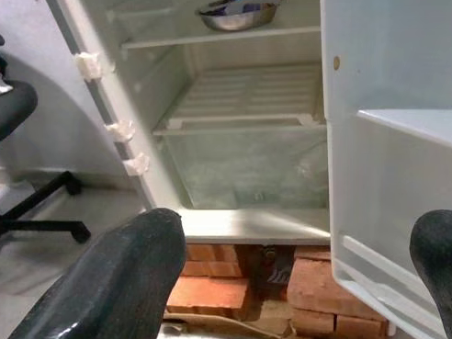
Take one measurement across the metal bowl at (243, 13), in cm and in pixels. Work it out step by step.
Physical size ≈ 13.7 cm
Endpoints: (196, 13), (275, 13)
Size in the image = 275 - 196 = 79 px
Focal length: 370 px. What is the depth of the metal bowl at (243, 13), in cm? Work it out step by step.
Depth = focal length · physical size / size in the image = 370 · 13.7 / 79 = 64.2 cm
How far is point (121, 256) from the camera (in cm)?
7.0
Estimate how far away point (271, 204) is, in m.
0.892
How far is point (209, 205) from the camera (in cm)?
91.6
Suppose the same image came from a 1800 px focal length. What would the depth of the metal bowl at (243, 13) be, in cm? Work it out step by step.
Depth = focal length · physical size / size in the image = 1800 · 13.7 / 79 = 312.2 cm
